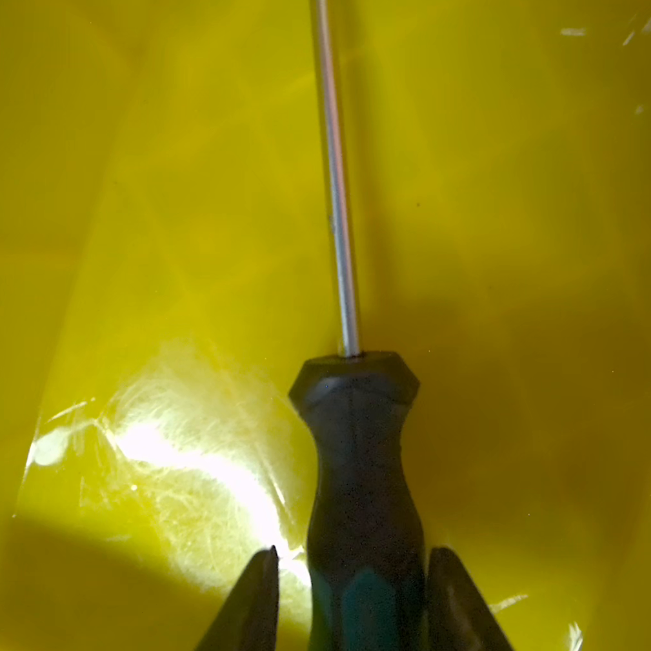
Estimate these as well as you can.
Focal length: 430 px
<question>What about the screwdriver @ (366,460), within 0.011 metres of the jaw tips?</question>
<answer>nope</answer>
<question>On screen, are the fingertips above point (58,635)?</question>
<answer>yep</answer>
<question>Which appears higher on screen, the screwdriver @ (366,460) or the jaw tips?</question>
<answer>the screwdriver @ (366,460)</answer>
